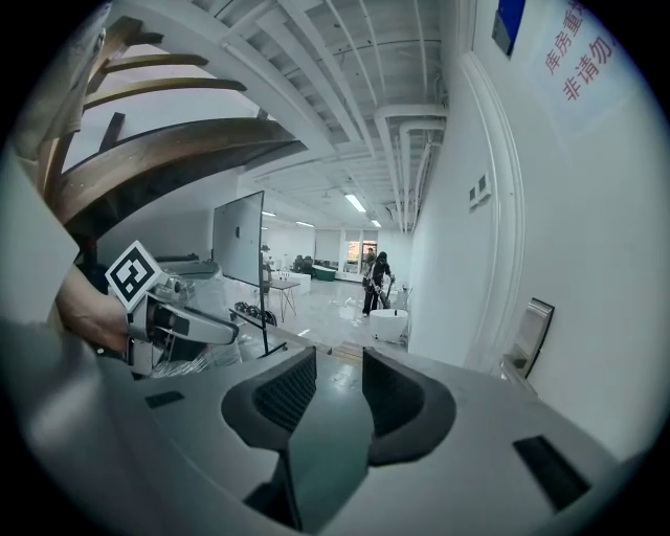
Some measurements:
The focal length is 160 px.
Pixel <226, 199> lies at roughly 77.0 inches from the camera.
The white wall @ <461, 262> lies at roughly 27.0 inches from the camera.
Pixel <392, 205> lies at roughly 141.2 inches from the camera.
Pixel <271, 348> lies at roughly 69.2 inches from the camera.
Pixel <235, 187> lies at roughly 80.4 inches from the camera.
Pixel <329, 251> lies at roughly 186.4 inches from the camera.
